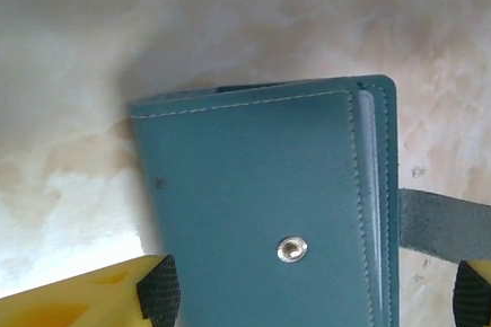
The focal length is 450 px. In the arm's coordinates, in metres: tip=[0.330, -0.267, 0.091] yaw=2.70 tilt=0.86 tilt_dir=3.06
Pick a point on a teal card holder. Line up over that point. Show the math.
Teal card holder: at (264, 227)
Going straight down, the gripper lands at: (173, 207)
Offset right in the image: about 0.020 m
Offset up in the image: about -0.007 m
Image right, in the arm's axes = (cos(yaw), sin(yaw)) = (cos(2.70), sin(2.70)) = (-0.904, 0.427)
Image up, in the arm's axes = (-sin(yaw), cos(yaw)) = (-0.427, -0.904)
Move = offset right * image right + offset up * image up = 0.020 * (-0.904, 0.427) + (-0.007) * (-0.427, -0.904) = (-0.015, 0.015) m
Goal = tip + move = (0.330, -0.267) + (-0.015, 0.015) = (0.315, -0.252) m
Length of the move = sqrt((-0.015)^2 + 0.015^2) = 0.021 m
Lined up before moving (within 0.02 m)? 0.021 >= 0.02, so no
